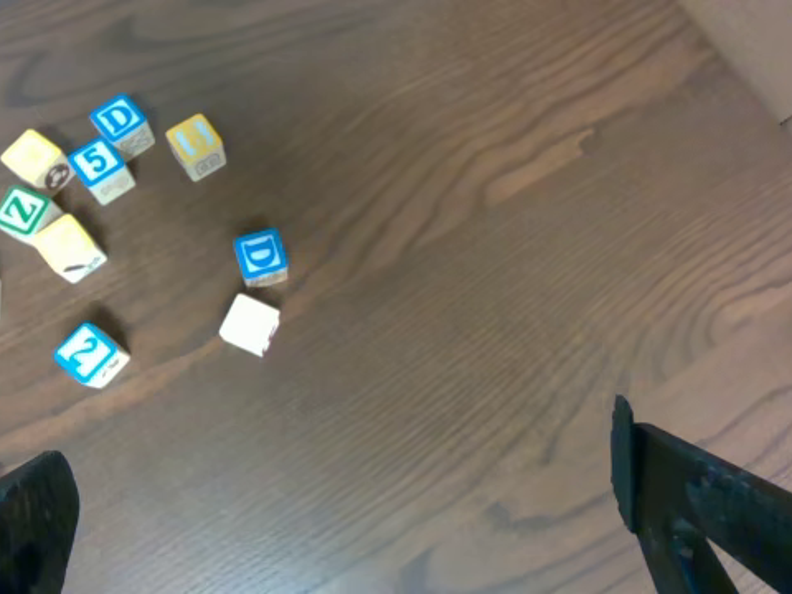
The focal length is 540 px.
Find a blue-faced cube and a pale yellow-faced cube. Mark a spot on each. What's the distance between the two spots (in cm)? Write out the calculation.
Blue-faced cube: at (91, 355), depth ≈ 34.3 cm
Pale yellow-faced cube: at (197, 147), depth ≈ 39.0 cm
Offset in the image plane ≈ 15.7 cm
Depth offset = 39.0 - 34.3 = 4.7 cm
Total distance = sqrt(offset in the image plane^2 + depth offset^2) = sqrt(15.7^2 + 4.7^2) = 16.4 cm
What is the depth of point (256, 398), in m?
0.375
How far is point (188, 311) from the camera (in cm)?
38.9
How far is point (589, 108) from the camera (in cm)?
46.0
